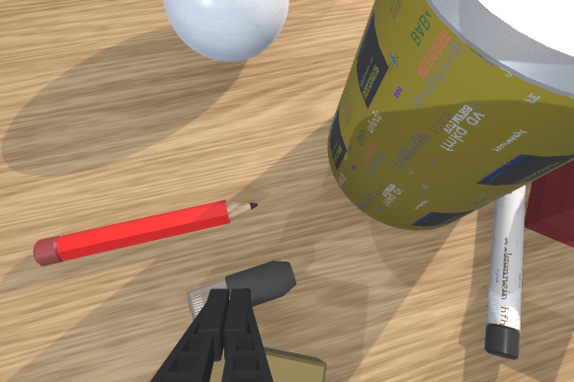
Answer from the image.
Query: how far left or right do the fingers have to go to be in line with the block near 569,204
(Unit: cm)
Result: 12.7 to the right
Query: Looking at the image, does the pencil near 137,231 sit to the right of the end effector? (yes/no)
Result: no
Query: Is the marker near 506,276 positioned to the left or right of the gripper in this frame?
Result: right
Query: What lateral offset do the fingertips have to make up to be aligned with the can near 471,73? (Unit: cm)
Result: 5.4 to the right
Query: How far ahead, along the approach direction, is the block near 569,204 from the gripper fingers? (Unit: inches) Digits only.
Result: 0.9
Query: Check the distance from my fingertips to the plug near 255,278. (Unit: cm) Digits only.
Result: 1.9
